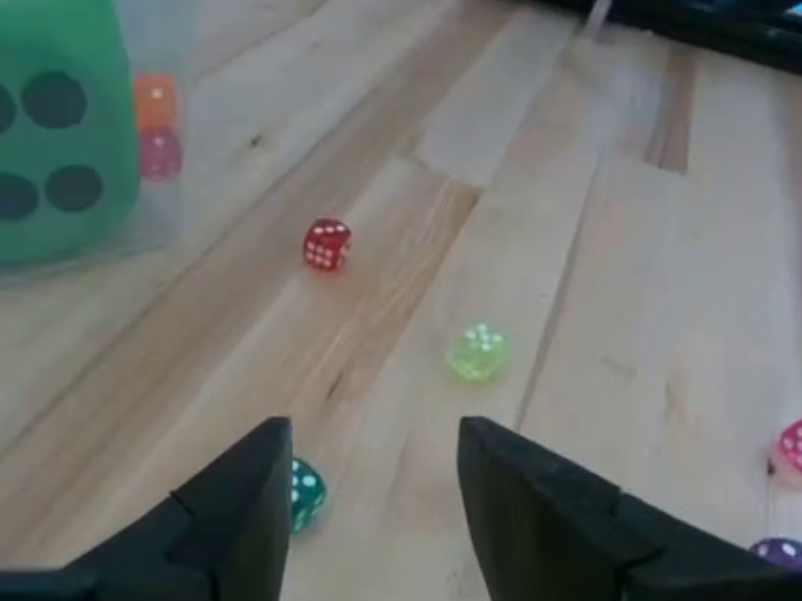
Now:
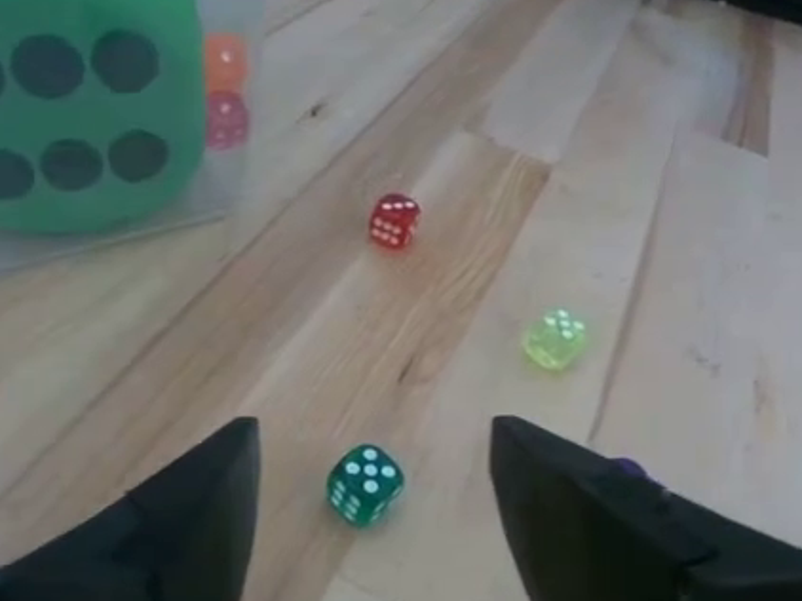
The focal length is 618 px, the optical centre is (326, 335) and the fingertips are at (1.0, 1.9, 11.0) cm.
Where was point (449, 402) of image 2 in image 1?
[374, 415]
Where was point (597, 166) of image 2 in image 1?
[525, 189]
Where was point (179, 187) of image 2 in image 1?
[117, 217]
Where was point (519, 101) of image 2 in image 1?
[454, 128]
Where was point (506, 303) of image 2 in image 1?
[433, 319]
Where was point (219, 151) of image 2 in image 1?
[155, 182]
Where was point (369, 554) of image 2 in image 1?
[299, 562]
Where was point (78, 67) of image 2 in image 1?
[10, 107]
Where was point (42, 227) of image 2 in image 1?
out of view
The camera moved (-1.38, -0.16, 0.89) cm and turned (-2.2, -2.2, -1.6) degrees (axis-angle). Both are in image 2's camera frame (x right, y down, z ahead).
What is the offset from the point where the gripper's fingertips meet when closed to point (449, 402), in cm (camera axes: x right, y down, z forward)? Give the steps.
In image 1: (374, 415)
Lens distortion: small
Corrected for the turn = (374, 415) rotated by (2.2, 2.2, 1.6) degrees = (396, 393)
Shift in x = 396 - 449 = -53 px
Pixels from centre = 396 - 326 = 70 px
Depth = (focal length * move right - pixels from centre * move ahead) / shift = (618 * (-1.38) - 70 * 0.89) / (-53) = (-852.84 - 62.3) / (-53) = -915.14 / (-53) = 17.3 cm
Right of the camera = (x - centre x) * depth / focal length = (449 - 326) * 17.3 / 618 = 3.4 cm
Down from the camera = (y - centre y) * depth / focal length = (402 - 335) * 17.3 / 618 = 1.9 cm
From the fingertips = (right, down, depth) - fingertips = (3.4, 1.9, 17.3) - (1.0, 1.9, 11.0) = (2.4, 0.0, 6.3) cm
Would the fingertips close on that exact spot? no
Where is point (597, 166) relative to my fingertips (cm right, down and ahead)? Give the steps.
In image 1: (525, 189)
Lens distortion: small
Corrected for the turn = (525, 189) rotated by (2.2, 2.2, 1.6) degrees = (558, 168)
Shift in x = 558 - 597 = -39 px
Pixels from centre = 558 - 326 = 232 px
Depth = (focal length * move right - pixels from centre * move ahead) / shift = (618 * (-1.38) - 232 * 0.89) / (-39) = (-852.84 - 206.48) / (-39) = -1059.32 / (-39) = 27.2 cm
Right of the camera = (x - centre x) * depth / focal length = (597 - 326) * 27.2 / 618 = 11.9 cm
Down from the camera = (y - centre y) * depth / focal length = (166 - 335) * 27.2 / 618 = -7.4 cm
From the fingertips = (right, down, depth) - fingertips = (11.9, -7.4, 27.2) - (1.0, 1.9, 11.0) = (10.9, -9.3, 16.2) cm
Would the fingertips close on that exact spot? no
